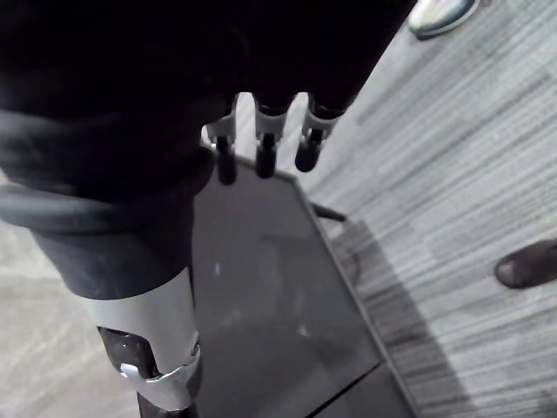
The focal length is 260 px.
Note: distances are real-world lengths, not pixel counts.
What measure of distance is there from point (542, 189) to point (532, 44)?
286 millimetres

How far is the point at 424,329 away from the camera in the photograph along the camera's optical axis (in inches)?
22.96

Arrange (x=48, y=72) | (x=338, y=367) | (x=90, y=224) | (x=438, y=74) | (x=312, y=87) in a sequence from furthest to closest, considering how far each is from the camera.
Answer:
1. (x=438, y=74)
2. (x=338, y=367)
3. (x=312, y=87)
4. (x=90, y=224)
5. (x=48, y=72)

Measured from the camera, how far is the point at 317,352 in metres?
0.35

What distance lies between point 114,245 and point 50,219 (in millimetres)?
16

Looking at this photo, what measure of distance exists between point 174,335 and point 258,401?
209mm

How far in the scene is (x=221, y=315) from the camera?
28.9 centimetres

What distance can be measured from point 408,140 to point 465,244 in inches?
10.39

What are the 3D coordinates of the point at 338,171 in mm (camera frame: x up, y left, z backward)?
(134, -191, -759)

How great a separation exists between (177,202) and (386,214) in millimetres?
660

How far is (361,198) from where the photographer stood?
70.6 cm

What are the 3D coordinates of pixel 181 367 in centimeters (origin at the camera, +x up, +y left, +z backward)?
(-6.8, 4.1, -12.0)

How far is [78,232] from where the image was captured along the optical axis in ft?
0.22

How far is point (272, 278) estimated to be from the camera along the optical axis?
0.37 meters

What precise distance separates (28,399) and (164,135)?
11.65 inches

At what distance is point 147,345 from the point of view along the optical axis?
0.331ft

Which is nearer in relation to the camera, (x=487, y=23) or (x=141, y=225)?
(x=141, y=225)

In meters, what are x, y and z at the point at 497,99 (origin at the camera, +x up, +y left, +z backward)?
(0.239, -0.458, -0.534)

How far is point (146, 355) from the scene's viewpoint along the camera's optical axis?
0.340 ft

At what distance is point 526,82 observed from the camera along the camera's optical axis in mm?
504

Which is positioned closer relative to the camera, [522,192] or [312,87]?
[312,87]

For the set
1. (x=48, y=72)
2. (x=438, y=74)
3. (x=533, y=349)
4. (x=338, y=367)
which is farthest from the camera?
(x=438, y=74)

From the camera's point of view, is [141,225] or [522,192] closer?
[141,225]
